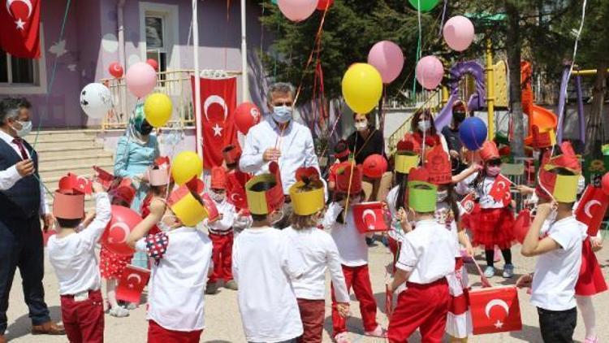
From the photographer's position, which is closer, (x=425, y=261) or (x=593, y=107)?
(x=425, y=261)

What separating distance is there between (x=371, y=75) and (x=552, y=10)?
616 centimetres

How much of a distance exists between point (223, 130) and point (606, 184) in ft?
33.7

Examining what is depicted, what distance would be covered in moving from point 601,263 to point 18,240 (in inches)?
240

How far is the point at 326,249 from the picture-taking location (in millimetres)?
3740

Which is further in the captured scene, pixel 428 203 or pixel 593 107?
pixel 593 107

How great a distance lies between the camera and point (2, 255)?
15.2ft

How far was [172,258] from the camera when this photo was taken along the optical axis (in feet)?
11.3

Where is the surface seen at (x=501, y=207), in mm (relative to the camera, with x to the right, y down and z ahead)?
(2027, 372, 6461)

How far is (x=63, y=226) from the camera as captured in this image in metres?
3.89

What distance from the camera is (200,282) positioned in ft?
11.7

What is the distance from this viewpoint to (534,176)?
9.59 metres

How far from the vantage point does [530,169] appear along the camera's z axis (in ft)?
31.2

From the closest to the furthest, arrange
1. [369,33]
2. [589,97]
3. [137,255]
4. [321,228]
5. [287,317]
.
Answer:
[287,317] → [321,228] → [137,255] → [369,33] → [589,97]

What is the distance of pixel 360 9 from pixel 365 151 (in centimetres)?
721

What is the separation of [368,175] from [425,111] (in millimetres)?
1185

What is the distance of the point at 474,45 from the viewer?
10.6m

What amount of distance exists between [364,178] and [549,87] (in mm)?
15305

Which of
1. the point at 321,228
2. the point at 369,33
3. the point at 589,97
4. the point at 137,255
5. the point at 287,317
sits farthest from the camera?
the point at 589,97

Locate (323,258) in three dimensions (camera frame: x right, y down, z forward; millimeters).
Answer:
(114, 518, 3760)

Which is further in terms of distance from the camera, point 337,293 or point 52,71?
point 52,71

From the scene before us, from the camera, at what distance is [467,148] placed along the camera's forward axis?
261 inches

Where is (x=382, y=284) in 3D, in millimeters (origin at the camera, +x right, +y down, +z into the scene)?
(796, 1143, 6379)
